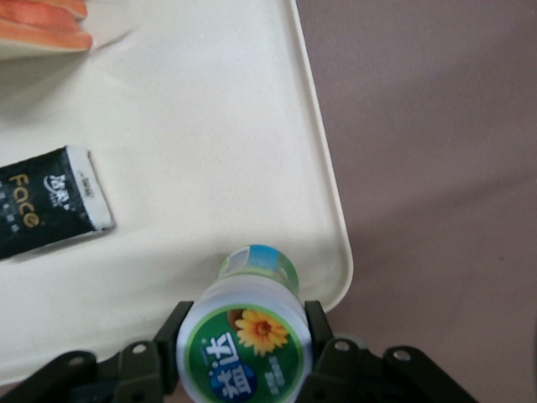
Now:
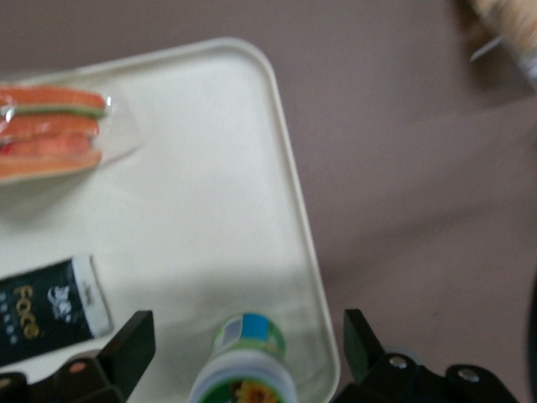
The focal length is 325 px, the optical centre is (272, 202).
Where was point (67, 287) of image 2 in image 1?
[63, 176]
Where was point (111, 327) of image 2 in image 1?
[113, 224]
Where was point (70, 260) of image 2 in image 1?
[64, 148]
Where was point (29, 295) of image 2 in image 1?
[25, 184]
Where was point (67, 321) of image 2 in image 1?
[66, 208]
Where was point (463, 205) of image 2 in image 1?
[497, 92]
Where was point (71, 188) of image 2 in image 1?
[63, 78]
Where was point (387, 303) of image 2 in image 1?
[405, 202]
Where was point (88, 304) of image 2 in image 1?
[87, 195]
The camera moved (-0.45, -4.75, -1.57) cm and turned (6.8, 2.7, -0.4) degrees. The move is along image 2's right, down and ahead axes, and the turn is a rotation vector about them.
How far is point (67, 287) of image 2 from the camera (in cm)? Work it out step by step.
In image 1: (63, 176)
Lens distortion: small
With the camera's turn undone = (63, 176) rotated by (-6.8, -2.7, 0.4) degrees = (41, 213)
Disparity in y = 213 − 287 = -74 px
Pixels from centre = 213 − 202 = 11 px
Depth = (focal length × move down − pixels from centre × move ahead) ÷ disparity = (325 × (-4.75) − 11 × (-1.57)) ÷ (-74) = (-1543.75 − (-17.27)) ÷ (-74) = -1526.48 ÷ (-74) = 20.6 cm
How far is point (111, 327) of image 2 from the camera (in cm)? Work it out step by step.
In image 1: (113, 224)
Lens distortion: small
With the camera's turn undone = (113, 224) rotated by (-6.8, -2.7, 0.4) degrees = (91, 263)
Disparity in y = 263 − 327 = -64 px
Pixels from centre = 263 − 202 = 61 px
Depth = (focal length × move down − pixels from centre × move ahead) ÷ disparity = (325 × (-4.75) − 61 × (-1.57)) ÷ (-64) = (-1543.75 − (-95.77)) ÷ (-64) = -1447.98 ÷ (-64) = 22.6 cm
